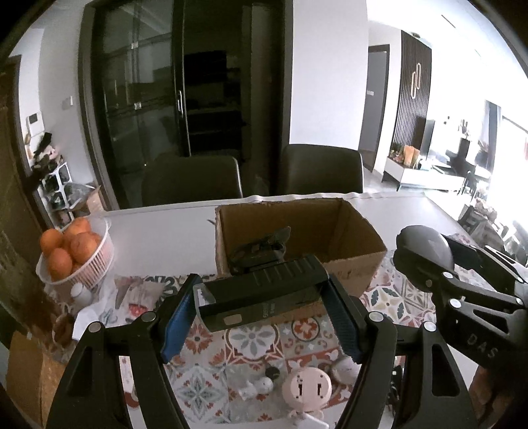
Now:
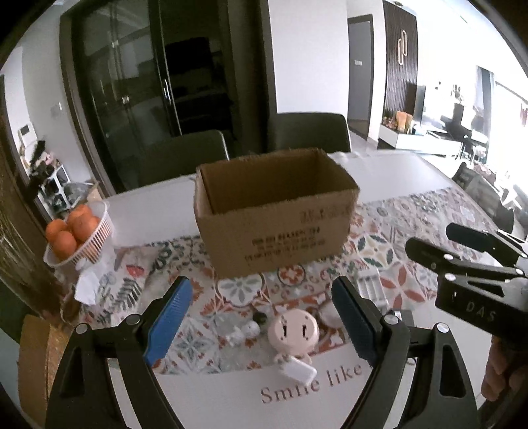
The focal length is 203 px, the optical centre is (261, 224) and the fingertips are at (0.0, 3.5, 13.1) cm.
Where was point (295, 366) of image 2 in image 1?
[309, 423]
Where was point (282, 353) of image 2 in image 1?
[297, 409]
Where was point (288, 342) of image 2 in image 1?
[303, 400]
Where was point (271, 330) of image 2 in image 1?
[286, 387]
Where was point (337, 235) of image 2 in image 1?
[356, 292]
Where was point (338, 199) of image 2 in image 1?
[367, 260]
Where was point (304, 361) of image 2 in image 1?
[317, 417]
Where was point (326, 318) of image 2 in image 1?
[338, 375]
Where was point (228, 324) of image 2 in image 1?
[239, 376]
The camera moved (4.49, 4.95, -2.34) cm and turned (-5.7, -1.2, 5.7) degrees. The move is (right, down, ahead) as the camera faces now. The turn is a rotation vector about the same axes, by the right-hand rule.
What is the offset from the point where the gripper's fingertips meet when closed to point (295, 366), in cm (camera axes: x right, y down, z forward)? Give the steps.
Same point in image 1: (309, 423)
Lens distortion: too large to triangulate
Estimated depth ≈ 19.5 cm
Right of the camera ≈ 4.0 cm
Down from the camera ≈ 16.9 cm
Offset = (right, down, depth) - fingertips = (4.0, 16.9, 19.5) - (0.0, 3.5, 13.1) = (4.0, 13.4, 6.4) cm
Between the fingers? no
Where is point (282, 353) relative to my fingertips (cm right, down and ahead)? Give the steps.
Same point in image 1: (297, 409)
Lens distortion: too large to triangulate
Estimated depth ≈ 22.3 cm
Right of the camera ≈ 2.7 cm
Down from the camera ≈ 16.6 cm
Offset = (right, down, depth) - fingertips = (2.7, 16.6, 22.3) - (0.0, 3.5, 13.1) = (2.7, 13.1, 9.2) cm
Between the fingers? no
